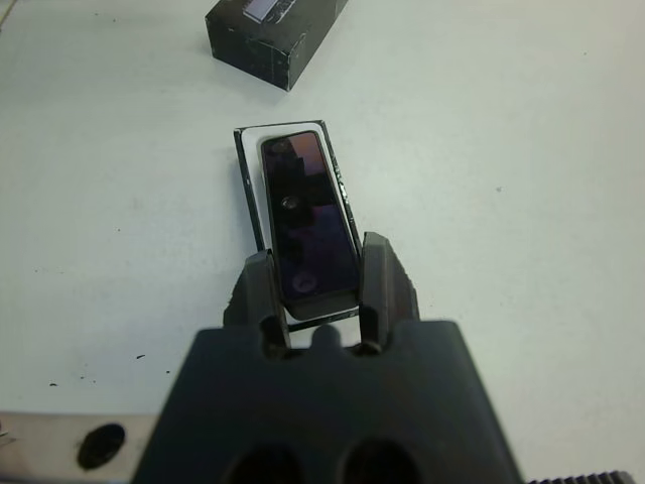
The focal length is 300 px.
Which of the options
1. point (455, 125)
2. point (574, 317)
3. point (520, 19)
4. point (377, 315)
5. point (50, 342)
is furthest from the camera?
point (520, 19)

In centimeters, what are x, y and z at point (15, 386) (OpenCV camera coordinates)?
(-14.0, 5.6, 12.6)

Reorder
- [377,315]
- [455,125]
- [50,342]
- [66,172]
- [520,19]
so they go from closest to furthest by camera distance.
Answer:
1. [377,315]
2. [50,342]
3. [66,172]
4. [455,125]
5. [520,19]

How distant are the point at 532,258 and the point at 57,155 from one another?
0.28 m

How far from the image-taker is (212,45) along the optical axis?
0.18 meters

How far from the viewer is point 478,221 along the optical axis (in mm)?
186

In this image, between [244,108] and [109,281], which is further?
[244,108]

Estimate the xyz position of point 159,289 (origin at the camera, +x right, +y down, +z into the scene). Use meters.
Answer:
(-0.085, 0.015, 0.147)

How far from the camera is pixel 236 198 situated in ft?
0.54

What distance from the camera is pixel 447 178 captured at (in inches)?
7.53

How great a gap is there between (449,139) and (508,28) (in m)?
0.14

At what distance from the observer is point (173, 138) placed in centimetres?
16.9

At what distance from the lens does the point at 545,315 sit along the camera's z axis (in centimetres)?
17.6

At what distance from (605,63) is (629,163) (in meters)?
0.11

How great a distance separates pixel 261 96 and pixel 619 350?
0.27 meters

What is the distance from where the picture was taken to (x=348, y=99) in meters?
0.20

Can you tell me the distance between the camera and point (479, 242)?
182 millimetres

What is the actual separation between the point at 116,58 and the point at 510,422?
12.03 inches

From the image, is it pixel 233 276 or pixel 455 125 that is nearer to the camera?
pixel 233 276

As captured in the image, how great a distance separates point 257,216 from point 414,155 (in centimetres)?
11.1

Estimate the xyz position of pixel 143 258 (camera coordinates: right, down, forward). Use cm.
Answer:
(-9.5, 0.0, 14.9)

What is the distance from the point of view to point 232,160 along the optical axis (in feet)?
0.56
